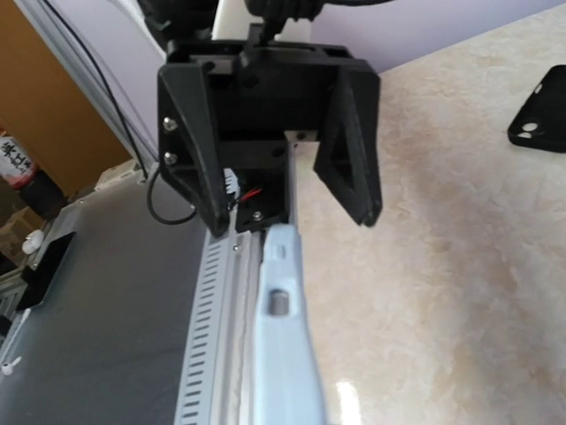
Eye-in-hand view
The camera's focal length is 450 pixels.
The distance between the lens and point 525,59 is 54 centimeters.
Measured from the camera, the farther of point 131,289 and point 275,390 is point 131,289.
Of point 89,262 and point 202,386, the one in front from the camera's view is point 202,386.
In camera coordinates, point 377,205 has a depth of 19 centimeters.
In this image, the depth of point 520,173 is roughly 41 centimeters.
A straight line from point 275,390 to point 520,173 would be 42 centimeters long.
